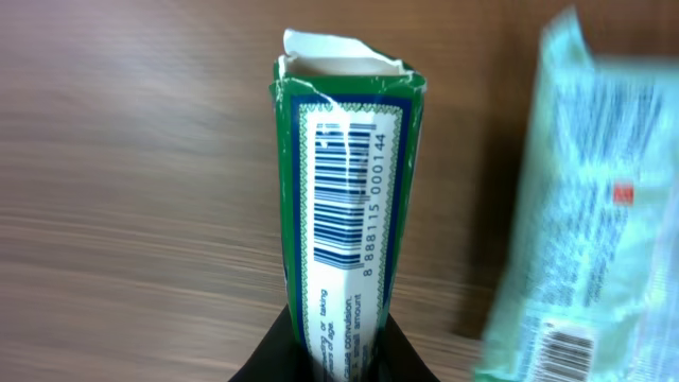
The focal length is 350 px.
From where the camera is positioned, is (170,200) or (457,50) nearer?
(457,50)

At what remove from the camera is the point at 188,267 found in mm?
153

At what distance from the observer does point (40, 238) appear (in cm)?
16.5

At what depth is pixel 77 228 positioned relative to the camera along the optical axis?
0.526 feet

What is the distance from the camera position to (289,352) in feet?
0.213

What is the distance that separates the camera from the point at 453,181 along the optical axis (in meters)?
0.129

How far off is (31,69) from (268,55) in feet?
0.367

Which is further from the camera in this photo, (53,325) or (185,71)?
(53,325)

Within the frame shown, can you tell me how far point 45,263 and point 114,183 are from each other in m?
0.059

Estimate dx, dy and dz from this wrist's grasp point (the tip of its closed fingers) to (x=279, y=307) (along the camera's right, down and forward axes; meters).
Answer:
(-0.024, 0.016, 0.054)

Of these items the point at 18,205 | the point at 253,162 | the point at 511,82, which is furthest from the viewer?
the point at 18,205

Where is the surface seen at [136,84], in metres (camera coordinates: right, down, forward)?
(-0.085, -0.045, 0.145)

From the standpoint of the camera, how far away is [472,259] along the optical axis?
0.433 ft

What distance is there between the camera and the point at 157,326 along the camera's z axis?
161 mm

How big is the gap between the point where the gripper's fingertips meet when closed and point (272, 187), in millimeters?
65

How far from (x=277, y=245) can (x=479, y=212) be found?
8.1 centimetres

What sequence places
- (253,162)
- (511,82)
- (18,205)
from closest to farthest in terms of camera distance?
(511,82) → (253,162) → (18,205)

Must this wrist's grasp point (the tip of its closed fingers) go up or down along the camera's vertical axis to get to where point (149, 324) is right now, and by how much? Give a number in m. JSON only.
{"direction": "down", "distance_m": 0.029}

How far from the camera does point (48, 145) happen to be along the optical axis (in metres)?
0.157

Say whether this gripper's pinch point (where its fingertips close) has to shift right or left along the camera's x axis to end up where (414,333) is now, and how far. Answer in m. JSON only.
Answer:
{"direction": "right", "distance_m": 0.032}

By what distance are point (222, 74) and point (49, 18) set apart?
3.29 inches

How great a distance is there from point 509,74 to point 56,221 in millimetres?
206

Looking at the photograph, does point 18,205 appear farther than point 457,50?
Yes

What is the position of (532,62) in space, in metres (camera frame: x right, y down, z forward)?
(0.068, -0.045, 0.119)

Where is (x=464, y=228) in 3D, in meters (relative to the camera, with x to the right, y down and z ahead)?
(0.049, 0.015, 0.131)

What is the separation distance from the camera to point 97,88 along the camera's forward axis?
14.8cm

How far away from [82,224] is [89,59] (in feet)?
0.244
